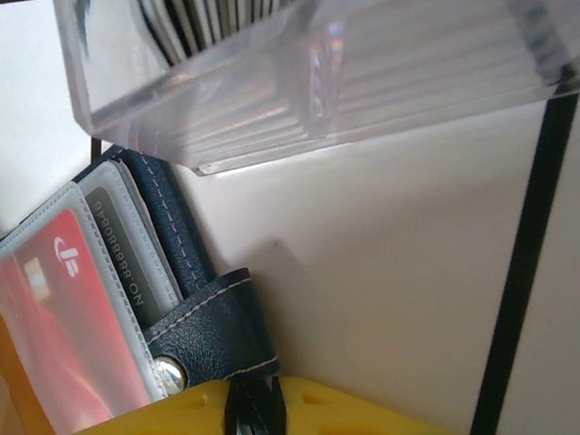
Where would you grab the red credit card at (52, 301), its right or left side, to pull it in toward the middle of the image? Answer in JSON.
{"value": "right"}
Which side border of the image, left or right, has more space between it and the wallet at (31, 342)? Answer in JSON.
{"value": "right"}
From the middle of the image, which direction, right or left, should a sideways sweep go so that it reaches the border having never met the wallet at (31, 342)? Answer in JSON.
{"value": "right"}
